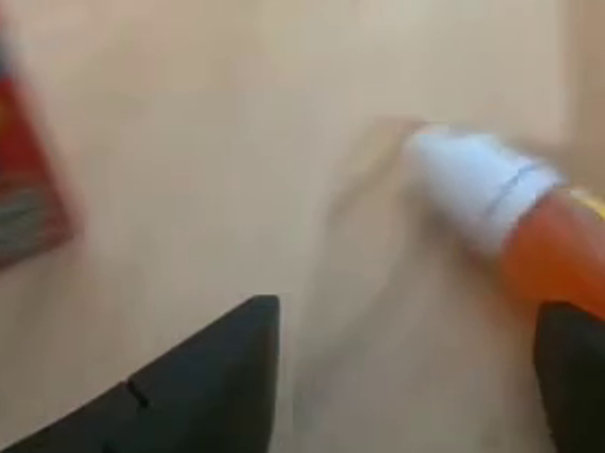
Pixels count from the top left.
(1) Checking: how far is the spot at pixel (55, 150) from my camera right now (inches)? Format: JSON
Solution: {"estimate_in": 5.3}
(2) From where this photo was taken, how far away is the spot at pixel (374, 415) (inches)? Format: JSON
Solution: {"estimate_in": 4.3}
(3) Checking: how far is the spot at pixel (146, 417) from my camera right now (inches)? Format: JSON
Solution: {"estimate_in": 2.7}
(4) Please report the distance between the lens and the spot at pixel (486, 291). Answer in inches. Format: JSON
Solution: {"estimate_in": 4.8}
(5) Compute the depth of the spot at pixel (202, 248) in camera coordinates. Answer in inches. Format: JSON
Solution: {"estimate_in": 4.9}
